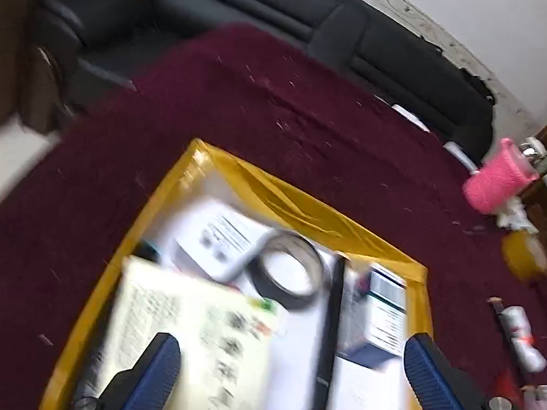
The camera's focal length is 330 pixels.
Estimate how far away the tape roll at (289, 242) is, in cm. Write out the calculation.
Actual size ≈ 5.3 cm
Edge pixels: (260, 249), (317, 294)
Apparent size = √((317 − 260)² + (294 − 249)²) = 73 px
Distance = focal length × actual size ÷ apparent size = 330 × 5.3 ÷ 73 = 24.0 cm
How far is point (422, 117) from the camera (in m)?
1.398
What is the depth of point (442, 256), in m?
0.407
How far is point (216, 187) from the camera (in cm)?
24.2
